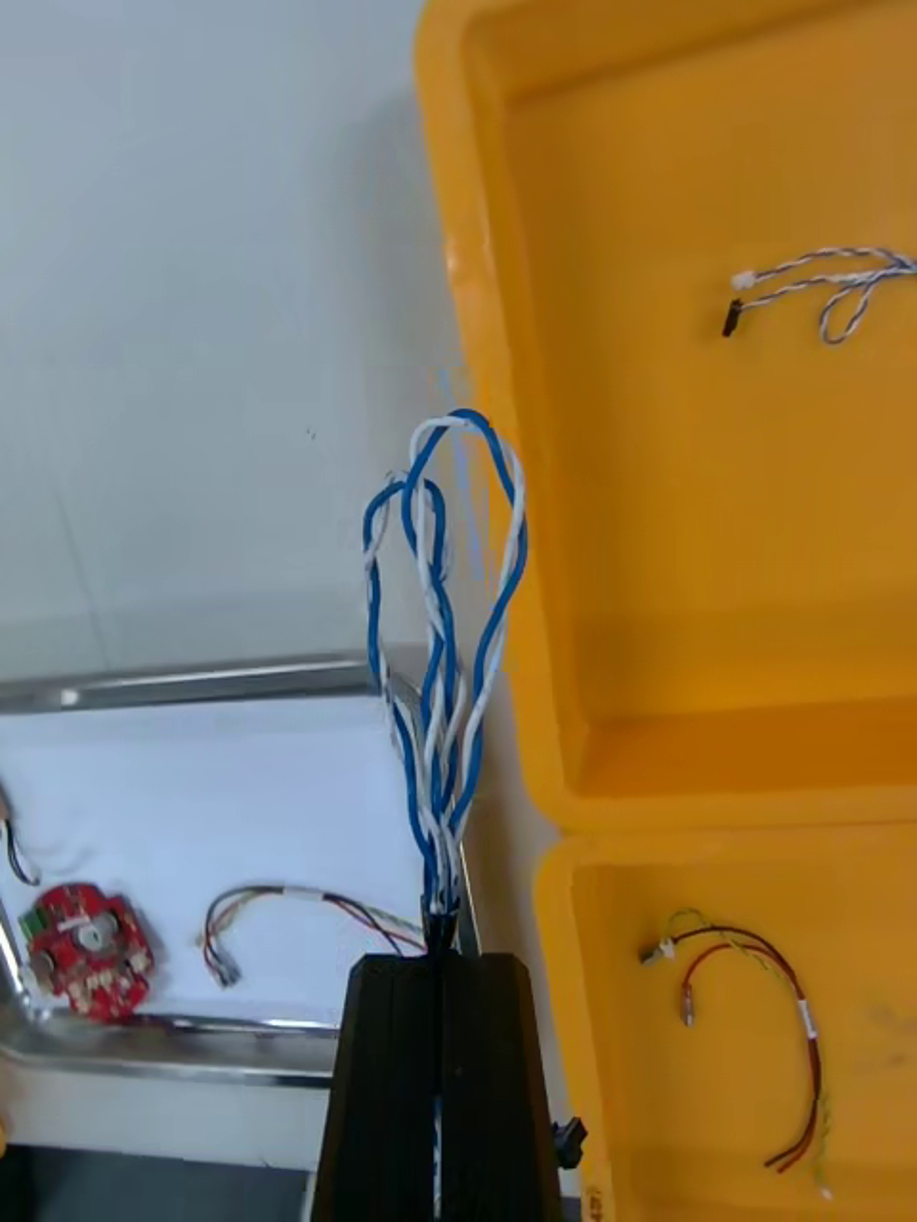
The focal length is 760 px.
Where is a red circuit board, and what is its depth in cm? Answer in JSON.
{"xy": [100, 957], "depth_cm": 45.8}
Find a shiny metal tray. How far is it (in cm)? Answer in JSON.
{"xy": [151, 1045], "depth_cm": 46.0}
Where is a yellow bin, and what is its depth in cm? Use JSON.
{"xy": [715, 634], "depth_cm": 33.7}
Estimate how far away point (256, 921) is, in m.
0.437
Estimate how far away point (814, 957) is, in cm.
36.9
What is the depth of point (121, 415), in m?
0.367
